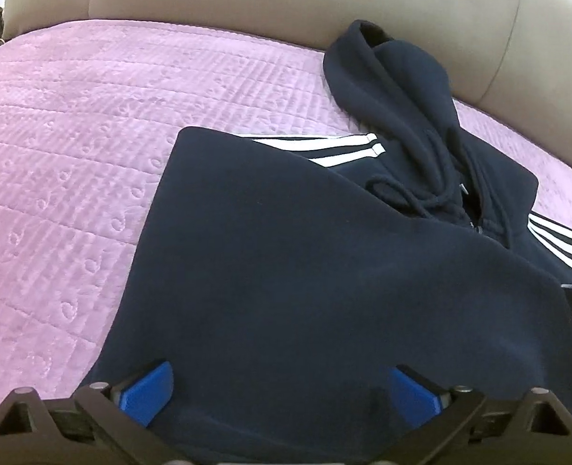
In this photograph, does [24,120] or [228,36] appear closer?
[24,120]

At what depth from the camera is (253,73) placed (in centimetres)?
41.1

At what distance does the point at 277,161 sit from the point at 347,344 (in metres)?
0.125

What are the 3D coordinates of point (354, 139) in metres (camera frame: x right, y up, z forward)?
(0.060, 0.083, 0.307)

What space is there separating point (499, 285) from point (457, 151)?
0.164 m

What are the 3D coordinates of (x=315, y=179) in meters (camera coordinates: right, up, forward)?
(0.019, 0.035, 0.229)

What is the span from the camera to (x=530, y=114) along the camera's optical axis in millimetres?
468

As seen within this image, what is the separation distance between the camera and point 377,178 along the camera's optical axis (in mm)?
255

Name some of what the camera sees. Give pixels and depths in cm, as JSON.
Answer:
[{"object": "quilted pink bedspread", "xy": [48, 183], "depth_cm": 23.0}]

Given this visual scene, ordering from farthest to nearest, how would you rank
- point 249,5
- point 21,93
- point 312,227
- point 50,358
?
point 249,5
point 21,93
point 312,227
point 50,358

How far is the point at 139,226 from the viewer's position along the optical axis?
21.8 cm

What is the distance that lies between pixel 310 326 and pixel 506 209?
238mm

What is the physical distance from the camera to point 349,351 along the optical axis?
0.552ft

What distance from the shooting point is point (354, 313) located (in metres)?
0.181

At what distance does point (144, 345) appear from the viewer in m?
0.145

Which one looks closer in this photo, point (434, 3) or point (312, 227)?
point (312, 227)

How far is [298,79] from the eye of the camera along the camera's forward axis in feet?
1.383

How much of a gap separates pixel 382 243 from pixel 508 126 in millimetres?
474
